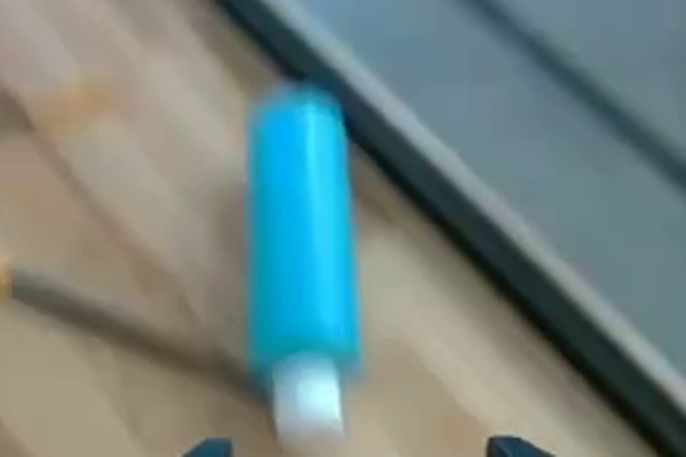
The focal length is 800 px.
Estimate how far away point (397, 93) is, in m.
1.628
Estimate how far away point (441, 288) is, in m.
0.392
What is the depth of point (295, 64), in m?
0.442
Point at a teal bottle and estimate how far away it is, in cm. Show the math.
Pixel: (302, 302)
Endpoints: (251, 268), (353, 268)
Apparent size = 353 - 251 = 102 px
Physical size ≈ 4.4 cm
Distance from the camera = focal length · physical size / apparent size = 800 · 4.4 / 102 = 34.5 cm
